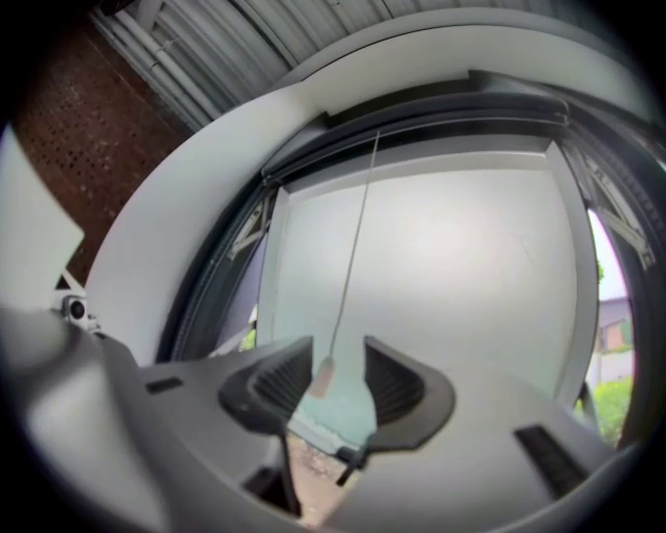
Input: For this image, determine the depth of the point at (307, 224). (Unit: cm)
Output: around 47.3 cm
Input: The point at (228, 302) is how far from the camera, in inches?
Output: around 16.2 in
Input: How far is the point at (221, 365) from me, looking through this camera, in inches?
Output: around 1.9 in
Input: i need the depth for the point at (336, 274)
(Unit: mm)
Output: around 381 mm
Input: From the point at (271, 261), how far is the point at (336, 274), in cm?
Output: around 24.4 cm
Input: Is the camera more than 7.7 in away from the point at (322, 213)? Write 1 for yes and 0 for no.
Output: 1
